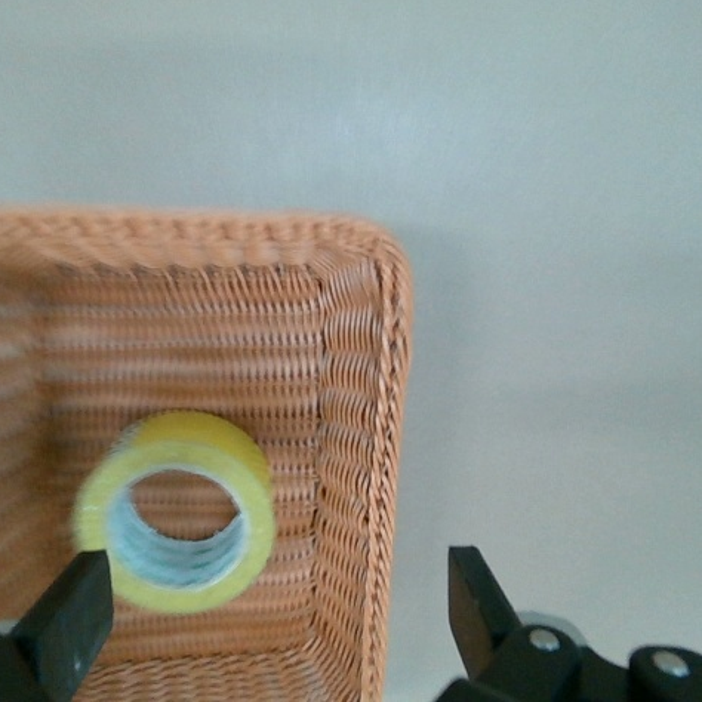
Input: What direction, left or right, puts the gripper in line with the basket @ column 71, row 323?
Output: Easy: left.
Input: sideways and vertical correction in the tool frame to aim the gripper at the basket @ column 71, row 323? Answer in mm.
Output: It's 132 mm left and 54 mm up in the gripper's frame.
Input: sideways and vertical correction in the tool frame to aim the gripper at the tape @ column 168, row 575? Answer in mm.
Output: To line the gripper up with the tape @ column 168, row 575 in its own frame, it should move 77 mm left and 95 mm down.
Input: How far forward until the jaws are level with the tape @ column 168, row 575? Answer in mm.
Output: About 167 mm along the axis.
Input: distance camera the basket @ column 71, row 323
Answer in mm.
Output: Roughly 335 mm.
